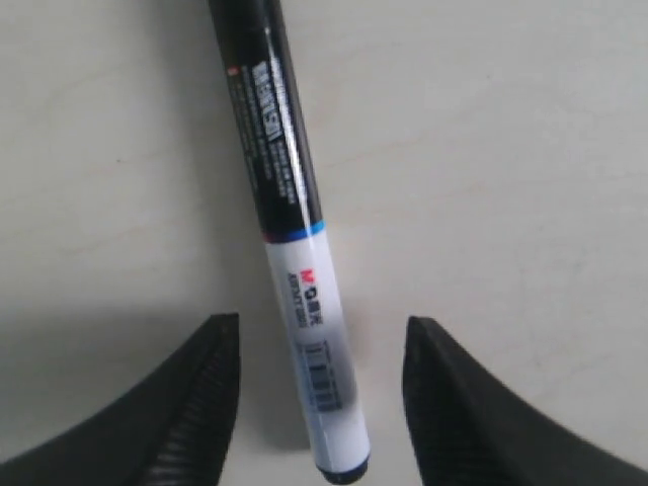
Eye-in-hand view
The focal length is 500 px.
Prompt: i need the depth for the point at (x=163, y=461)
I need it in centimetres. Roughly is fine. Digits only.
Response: 7

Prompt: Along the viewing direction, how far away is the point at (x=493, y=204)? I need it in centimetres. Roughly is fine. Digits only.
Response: 12

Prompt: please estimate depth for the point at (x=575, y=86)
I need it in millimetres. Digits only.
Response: 117

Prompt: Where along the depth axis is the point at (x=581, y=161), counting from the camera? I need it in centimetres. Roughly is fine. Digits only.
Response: 12

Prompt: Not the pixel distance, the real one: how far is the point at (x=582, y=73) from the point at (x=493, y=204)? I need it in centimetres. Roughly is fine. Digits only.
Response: 4

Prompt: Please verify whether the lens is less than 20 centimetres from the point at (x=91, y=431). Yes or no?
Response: yes

